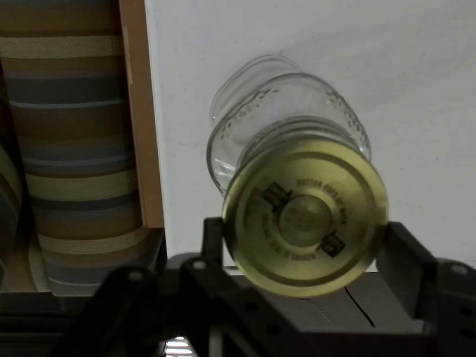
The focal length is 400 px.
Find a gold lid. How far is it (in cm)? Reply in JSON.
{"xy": [306, 195], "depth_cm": 15.4}
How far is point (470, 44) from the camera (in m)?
0.32
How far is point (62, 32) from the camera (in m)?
0.35
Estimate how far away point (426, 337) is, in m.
0.10
